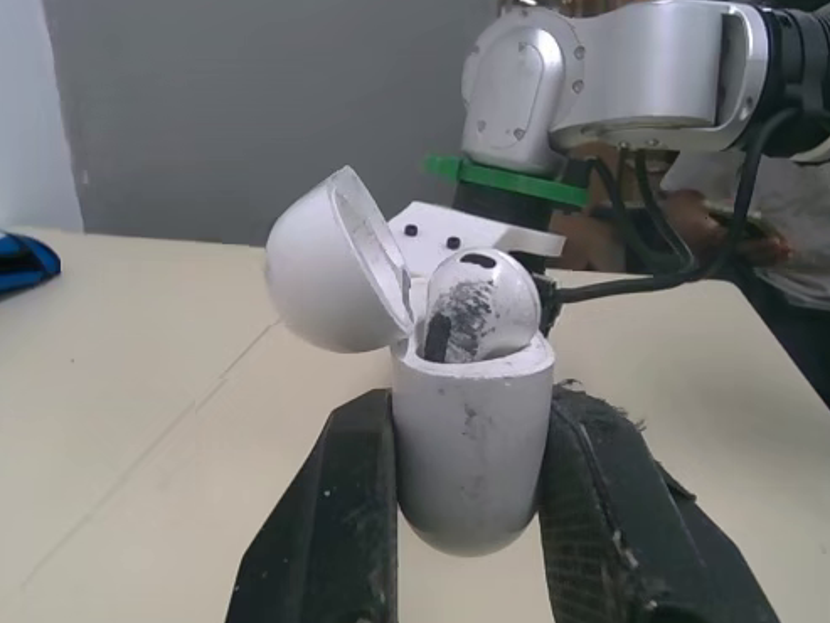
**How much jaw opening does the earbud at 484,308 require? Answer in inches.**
0.5in.

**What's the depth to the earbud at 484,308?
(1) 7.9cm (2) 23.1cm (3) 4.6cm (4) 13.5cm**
1

